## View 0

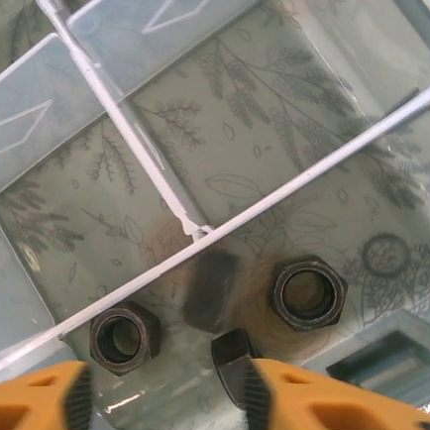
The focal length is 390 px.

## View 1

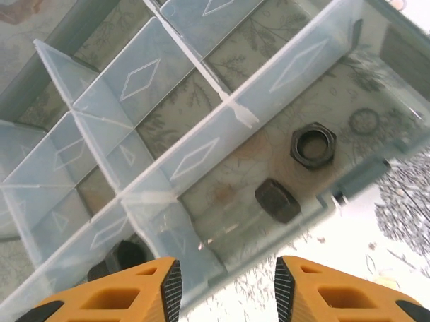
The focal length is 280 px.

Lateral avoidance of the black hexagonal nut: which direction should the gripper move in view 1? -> left
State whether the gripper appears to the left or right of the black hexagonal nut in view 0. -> right
